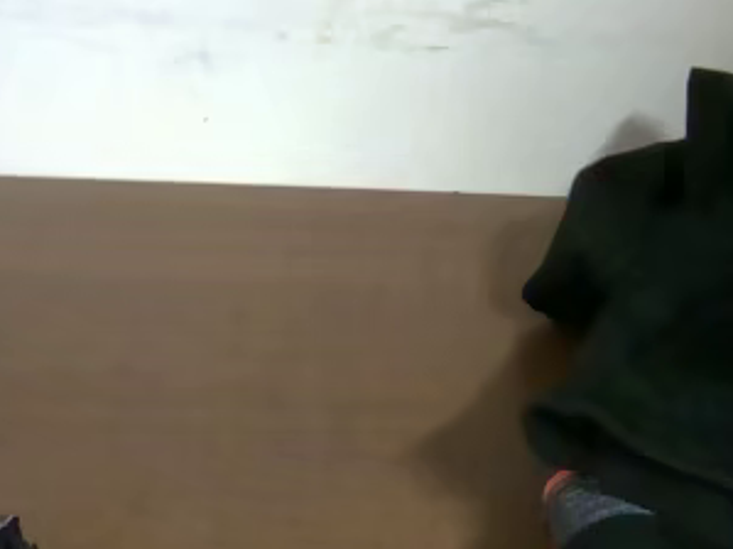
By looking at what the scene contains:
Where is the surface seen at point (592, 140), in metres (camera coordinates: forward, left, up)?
(0.612, -0.177, 0.104)

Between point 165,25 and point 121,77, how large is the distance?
0.051 meters

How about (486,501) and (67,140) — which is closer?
(486,501)

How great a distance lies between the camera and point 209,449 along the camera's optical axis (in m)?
0.362

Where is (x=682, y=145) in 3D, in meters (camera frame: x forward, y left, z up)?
(0.430, -0.175, 0.071)

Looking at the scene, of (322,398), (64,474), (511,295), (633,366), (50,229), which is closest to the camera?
(633,366)

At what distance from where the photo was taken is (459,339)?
0.446 m

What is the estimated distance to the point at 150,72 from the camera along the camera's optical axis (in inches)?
22.96

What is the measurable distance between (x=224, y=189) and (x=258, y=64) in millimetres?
96

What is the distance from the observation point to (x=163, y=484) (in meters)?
0.343

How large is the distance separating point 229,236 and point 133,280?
0.256 feet

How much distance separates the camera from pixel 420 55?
58.0cm

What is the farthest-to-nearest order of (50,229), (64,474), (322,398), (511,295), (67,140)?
(67,140) > (50,229) > (511,295) > (322,398) > (64,474)

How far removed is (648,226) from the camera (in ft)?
1.313

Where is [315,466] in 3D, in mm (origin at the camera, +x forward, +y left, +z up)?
(355, 22, -85)

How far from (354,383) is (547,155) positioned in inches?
11.75

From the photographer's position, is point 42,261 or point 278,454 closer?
point 278,454

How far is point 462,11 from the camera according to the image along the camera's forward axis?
0.566 m

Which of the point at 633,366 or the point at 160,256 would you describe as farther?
the point at 160,256

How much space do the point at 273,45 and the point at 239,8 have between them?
0.112 ft

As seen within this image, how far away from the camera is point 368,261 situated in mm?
520

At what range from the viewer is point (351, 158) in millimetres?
617

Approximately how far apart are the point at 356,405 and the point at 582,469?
0.142 meters
